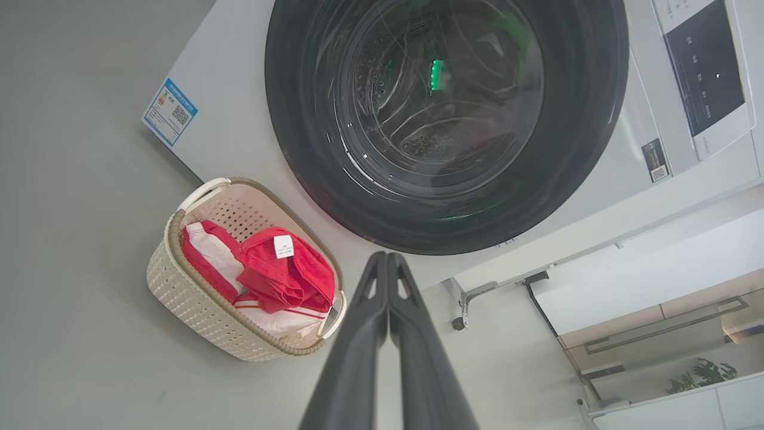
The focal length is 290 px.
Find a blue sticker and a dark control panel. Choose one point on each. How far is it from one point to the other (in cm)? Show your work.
Blue sticker: pixel (170, 111), depth ≈ 51.6 cm
Dark control panel: pixel (704, 78), depth ≈ 36.7 cm
Difference in the image plane ≈ 82.7 cm
Depth difference = 51.6 - 36.7 = 14.9 cm
Distance = √(difference in the image plane² + depth difference²) = √(82.7² + 14.9²) = 84.0 cm
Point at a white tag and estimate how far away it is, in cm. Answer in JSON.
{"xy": [282, 246], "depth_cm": 40.0}
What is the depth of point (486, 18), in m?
0.390
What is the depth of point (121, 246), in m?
0.405
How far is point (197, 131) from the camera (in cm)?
52.4
